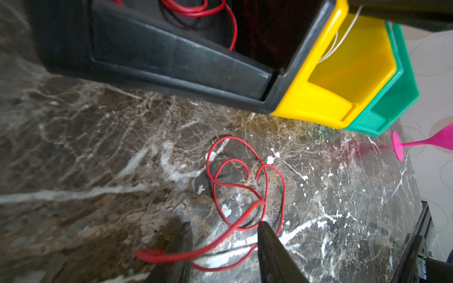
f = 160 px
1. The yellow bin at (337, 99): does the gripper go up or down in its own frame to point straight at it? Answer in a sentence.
It's up in the gripper's frame.
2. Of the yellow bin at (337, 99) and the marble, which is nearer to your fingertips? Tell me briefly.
Looks like the marble.
